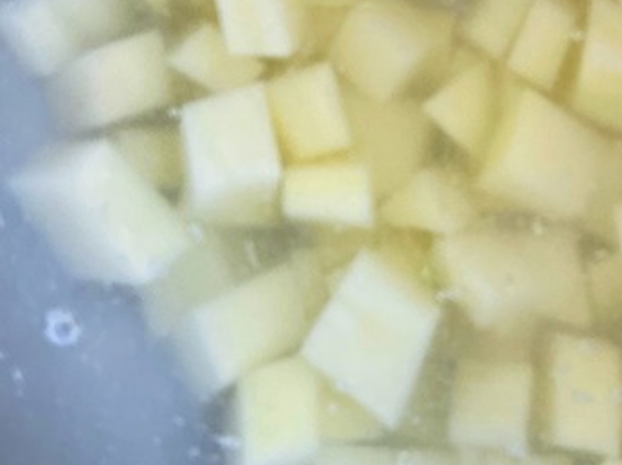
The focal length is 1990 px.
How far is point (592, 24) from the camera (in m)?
0.280
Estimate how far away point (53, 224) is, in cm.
27.7
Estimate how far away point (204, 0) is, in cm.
28.6
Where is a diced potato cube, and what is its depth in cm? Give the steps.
Location: (100, 213)
Edges: (27, 166), (172, 262)
Apparent size = √((172 − 27)² + (262 − 166)²) = 174 px
Real size ≈ 2.4 cm
Distance = focal length × real size / apparent size = 1990 × 2.4 / 174 = 27.4 cm
